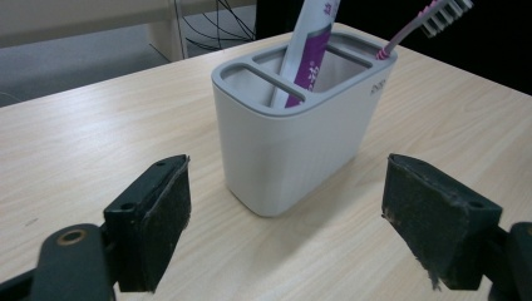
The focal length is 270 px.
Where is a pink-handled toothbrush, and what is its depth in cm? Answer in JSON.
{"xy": [432, 16], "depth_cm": 17.9}
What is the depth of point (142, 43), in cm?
197.3
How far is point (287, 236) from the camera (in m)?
0.22
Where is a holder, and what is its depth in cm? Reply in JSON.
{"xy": [295, 132], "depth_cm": 16.6}
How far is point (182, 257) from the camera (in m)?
0.20
